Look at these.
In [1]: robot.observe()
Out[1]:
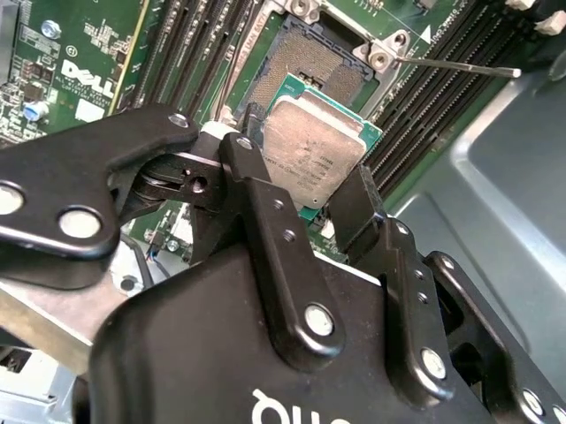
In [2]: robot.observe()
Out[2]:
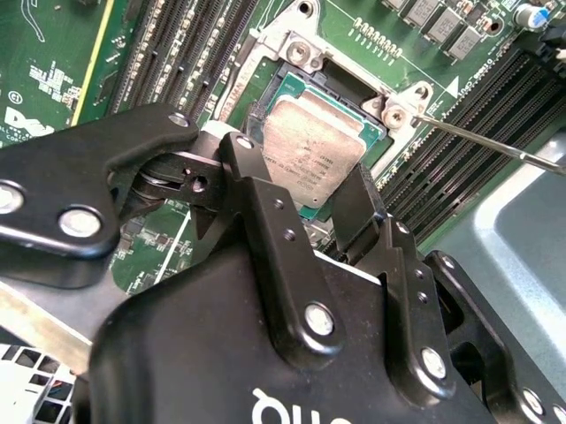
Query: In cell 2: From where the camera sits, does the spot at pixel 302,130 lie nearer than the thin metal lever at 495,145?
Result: nope
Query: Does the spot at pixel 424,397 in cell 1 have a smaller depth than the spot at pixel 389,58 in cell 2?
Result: yep
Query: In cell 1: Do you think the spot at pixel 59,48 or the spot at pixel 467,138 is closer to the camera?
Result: spot at pixel 59,48
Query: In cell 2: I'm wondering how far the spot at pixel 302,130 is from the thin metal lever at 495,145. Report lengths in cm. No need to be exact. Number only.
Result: 7
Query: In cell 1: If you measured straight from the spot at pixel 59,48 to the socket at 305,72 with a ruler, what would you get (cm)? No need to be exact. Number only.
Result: 12
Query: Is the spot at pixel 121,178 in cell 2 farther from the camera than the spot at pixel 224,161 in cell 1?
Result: nope
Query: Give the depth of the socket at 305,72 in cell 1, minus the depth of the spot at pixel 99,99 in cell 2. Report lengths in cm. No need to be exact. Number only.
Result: 5
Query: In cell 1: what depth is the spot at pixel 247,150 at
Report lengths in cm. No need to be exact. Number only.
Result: 11
